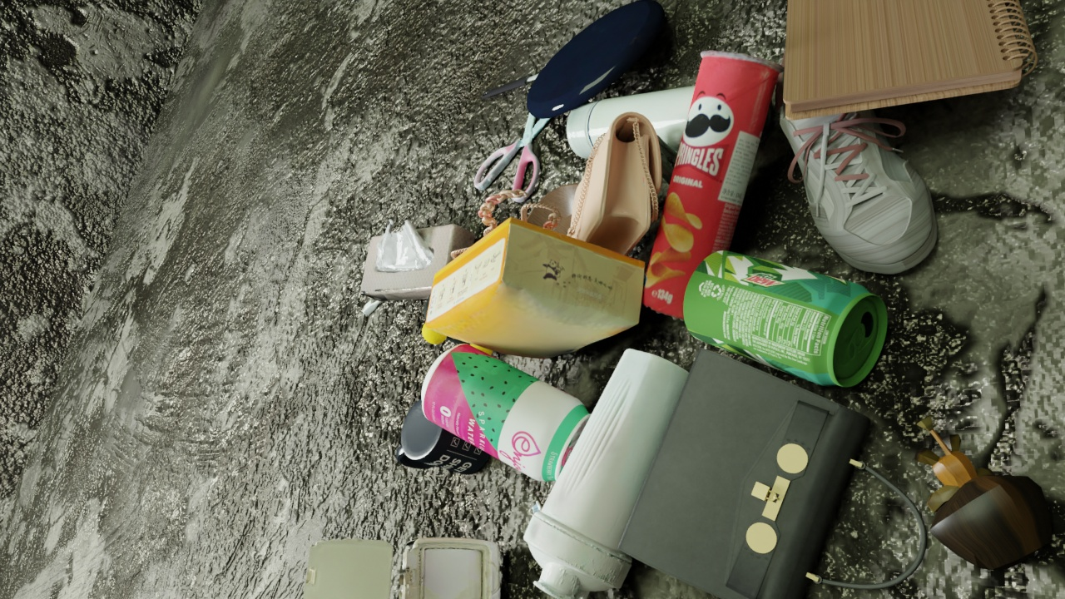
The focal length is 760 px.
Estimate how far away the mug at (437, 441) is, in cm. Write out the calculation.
Opposite edges: (408, 411), (482, 469)
Actual size across the view: about 10.7 cm
Size in the image = sqrt((482 - 408)^2 + (469 - 411)^2) = 94 px
Distance from the camera = focal length * actual size / size in the image = 760 * 10.7 / 94 = 86.5 cm
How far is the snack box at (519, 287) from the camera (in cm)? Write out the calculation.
Opposite edges: (433, 277), (640, 316)
Actual size across the view: about 20.8 cm
Size in the image = sqrt((640 - 433)^2 + (316 - 277)^2) = 211 px
Distance from the camera = focal length * actual size / size in the image = 760 * 20.8 / 211 = 74.9 cm
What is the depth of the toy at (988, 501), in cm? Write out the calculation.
Opposite edges: (917, 458), (1051, 538)
Actual size across the view: about 10.2 cm
Size in the image = sqrt((1051 - 917)^2 + (538 - 458)^2) = 156 px
Distance from the camera = focal length * actual size / size in the image = 760 * 10.2 / 156 = 49.7 cm
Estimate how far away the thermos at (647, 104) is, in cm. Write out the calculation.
Opposite edges: (566, 136), (688, 117)
Actual size across the view: about 13.1 cm
Size in the image = sqrt((688 - 566)^2 + (136 - 117)^2) = 123 px
Distance from the camera = focal length * actual size / size in the image = 760 * 13.1 / 123 = 80.9 cm
